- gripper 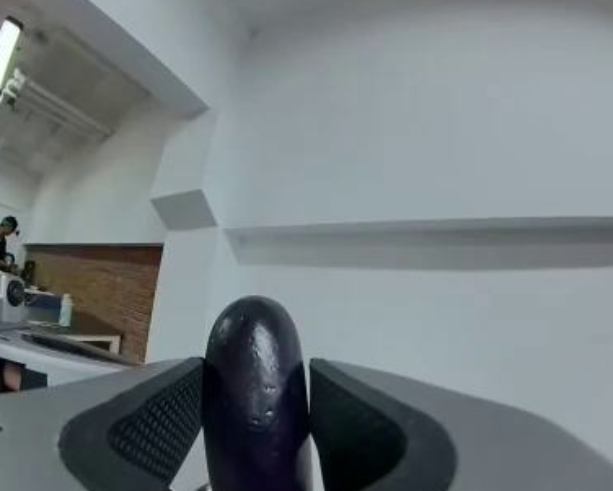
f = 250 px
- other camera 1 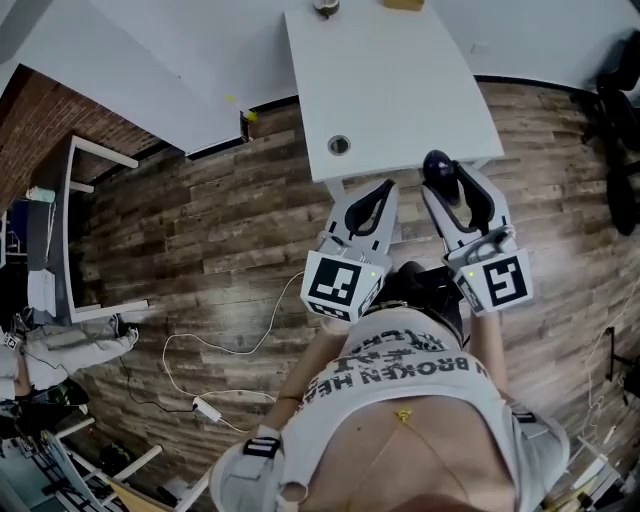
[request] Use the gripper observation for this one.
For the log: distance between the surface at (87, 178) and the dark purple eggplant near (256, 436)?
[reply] 3.70 m
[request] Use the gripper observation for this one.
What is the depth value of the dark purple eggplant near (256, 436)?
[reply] 0.09 m
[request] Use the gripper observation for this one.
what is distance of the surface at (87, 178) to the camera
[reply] 2.33 m
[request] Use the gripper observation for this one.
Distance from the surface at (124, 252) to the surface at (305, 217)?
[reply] 1.79 m
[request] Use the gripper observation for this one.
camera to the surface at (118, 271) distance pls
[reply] 1.79 m
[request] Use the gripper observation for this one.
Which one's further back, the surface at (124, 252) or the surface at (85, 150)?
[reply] the surface at (85, 150)
